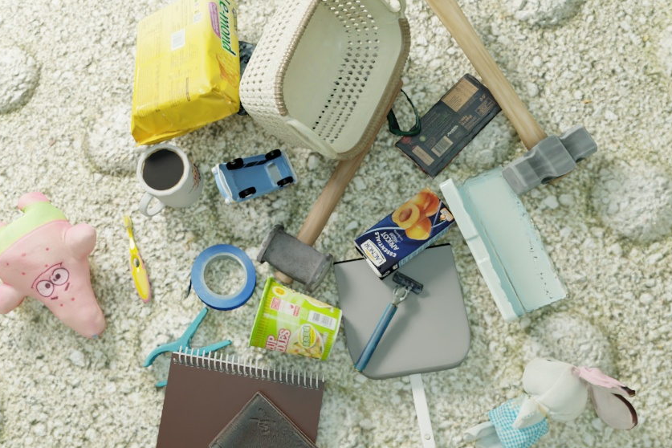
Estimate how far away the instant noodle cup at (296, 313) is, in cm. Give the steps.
Opposite edges: (257, 310), (337, 333)
Real size: about 11.1 cm
Size in the image = sqrt((337 - 257)^2 + (333 - 310)^2) = 83 px
Focal length: about 740 px
Distance = focal length * real size / size in the image = 740 * 11.1 / 83 = 99.0 cm
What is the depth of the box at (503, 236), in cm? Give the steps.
Opposite edges: (472, 176), (538, 308)
Real size: about 19.5 cm
Size in the image = sqrt((538 - 472)^2 + (308 - 176)^2) = 148 px
Distance = focal length * real size / size in the image = 740 * 19.5 / 148 = 97.5 cm
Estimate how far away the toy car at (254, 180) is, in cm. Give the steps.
Opposite edges: (217, 187), (290, 163)
Real size: about 10.6 cm
Size in the image = sqrt((290 - 217)^2 + (187 - 163)^2) = 77 px
Distance = focal length * real size / size in the image = 740 * 10.6 / 77 = 101.9 cm
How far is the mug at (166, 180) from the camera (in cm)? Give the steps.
Opposite edges: (156, 144), (155, 214)
Real size: about 10.1 cm
Size in the image = sqrt((156 - 155)^2 + (214 - 144)^2) = 70 px
Distance = focal length * real size / size in the image = 740 * 10.1 / 70 = 106.8 cm
